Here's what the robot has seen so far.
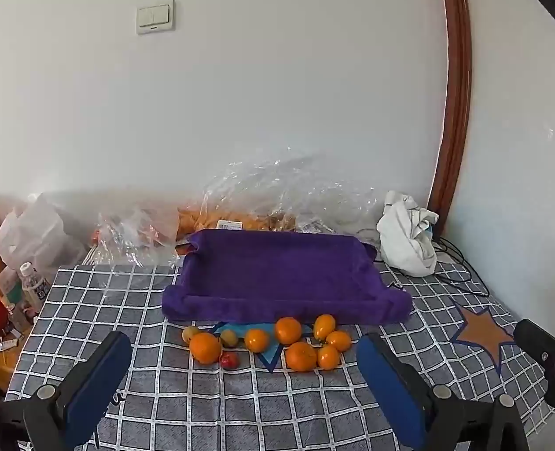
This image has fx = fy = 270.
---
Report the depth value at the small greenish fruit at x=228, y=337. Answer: Approx. 33.9cm.
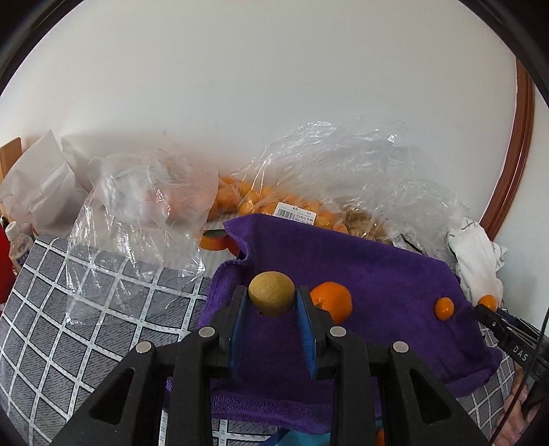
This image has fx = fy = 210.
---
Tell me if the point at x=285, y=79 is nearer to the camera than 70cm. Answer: Yes.
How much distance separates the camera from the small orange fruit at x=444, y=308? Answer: Approx. 19.9cm.
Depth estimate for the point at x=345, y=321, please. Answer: Approx. 19.1cm.
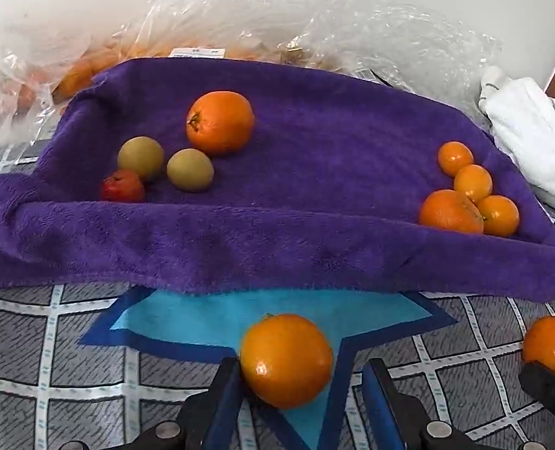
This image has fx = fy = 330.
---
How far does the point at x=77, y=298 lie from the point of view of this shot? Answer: Approx. 12.8cm.
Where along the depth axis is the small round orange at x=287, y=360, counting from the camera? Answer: Approx. 9.9cm.
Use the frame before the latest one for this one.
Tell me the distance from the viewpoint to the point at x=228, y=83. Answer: Approx. 26.8cm.
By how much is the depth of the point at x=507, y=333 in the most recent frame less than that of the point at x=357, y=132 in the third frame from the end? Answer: 49.8cm.
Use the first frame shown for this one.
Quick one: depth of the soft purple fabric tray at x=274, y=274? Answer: Approx. 48.6cm.
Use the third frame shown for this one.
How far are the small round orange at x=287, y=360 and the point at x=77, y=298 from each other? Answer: Approx. 9.9cm.
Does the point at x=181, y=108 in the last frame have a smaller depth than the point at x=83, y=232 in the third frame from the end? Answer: Yes.
